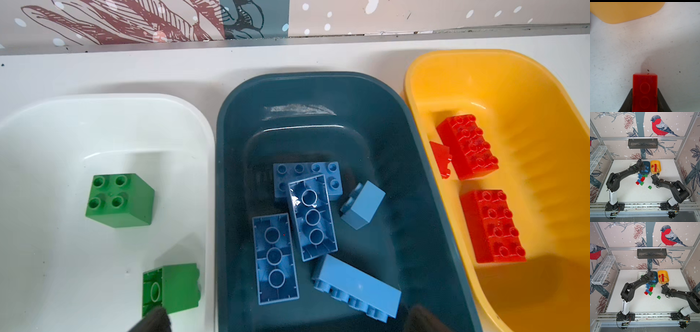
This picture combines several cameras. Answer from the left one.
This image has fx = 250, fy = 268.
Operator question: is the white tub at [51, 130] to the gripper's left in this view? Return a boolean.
true

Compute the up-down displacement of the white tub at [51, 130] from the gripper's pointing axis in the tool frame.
Offset is 0.029 m up.

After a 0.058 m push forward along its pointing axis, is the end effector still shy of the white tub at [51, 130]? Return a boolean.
true

